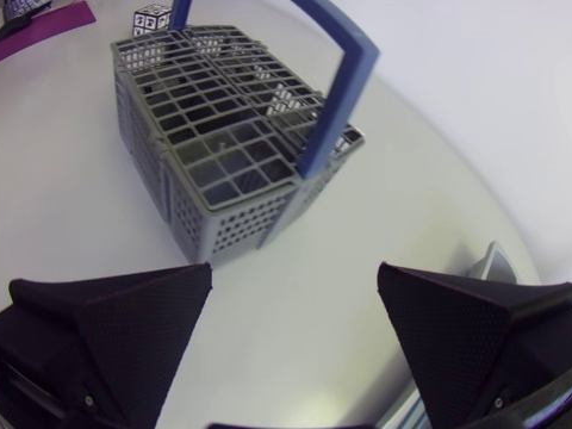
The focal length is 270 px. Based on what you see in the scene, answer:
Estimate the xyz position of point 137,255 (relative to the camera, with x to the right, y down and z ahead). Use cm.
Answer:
(-13.6, 3.9, 22.0)

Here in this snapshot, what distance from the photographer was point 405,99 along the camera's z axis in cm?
59.5

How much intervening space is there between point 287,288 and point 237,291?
0.048 metres

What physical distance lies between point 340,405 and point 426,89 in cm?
65.9

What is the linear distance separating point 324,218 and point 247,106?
0.171 metres

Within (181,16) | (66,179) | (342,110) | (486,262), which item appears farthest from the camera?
(486,262)

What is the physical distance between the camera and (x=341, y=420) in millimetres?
198

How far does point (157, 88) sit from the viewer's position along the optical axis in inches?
6.63

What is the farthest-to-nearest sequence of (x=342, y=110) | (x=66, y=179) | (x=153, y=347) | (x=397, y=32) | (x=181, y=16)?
(x=397, y=32) > (x=66, y=179) > (x=181, y=16) > (x=342, y=110) > (x=153, y=347)

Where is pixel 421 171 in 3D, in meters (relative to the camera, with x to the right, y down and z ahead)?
(0.245, -0.077, 0.444)

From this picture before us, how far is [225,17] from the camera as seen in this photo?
1.758 feet

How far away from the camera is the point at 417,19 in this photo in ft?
1.505

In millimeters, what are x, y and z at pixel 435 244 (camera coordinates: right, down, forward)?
(221, 48, 357)

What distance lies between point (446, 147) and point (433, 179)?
0.170m

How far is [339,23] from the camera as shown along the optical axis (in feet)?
0.288

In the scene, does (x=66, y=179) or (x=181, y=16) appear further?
(x=66, y=179)

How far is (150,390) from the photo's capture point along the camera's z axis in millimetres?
61

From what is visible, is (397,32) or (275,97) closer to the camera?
(275,97)

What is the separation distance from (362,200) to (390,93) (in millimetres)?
389

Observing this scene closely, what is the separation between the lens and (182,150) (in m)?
0.150

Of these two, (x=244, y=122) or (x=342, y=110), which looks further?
(x=244, y=122)

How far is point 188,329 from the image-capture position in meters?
0.091

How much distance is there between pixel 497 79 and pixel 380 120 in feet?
1.025
